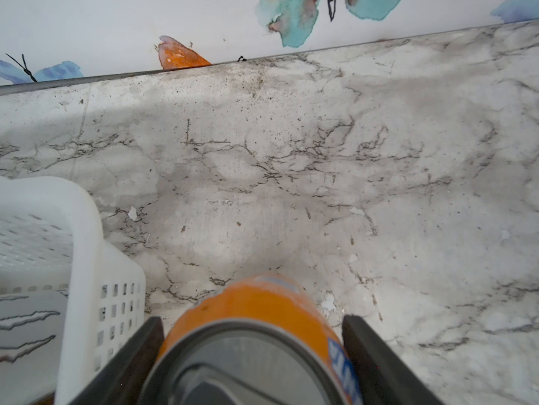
Along the camera's viewing axis, the white basket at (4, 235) is 160 millimetres out.
Relative to the end effector, the white basket falls on the left.
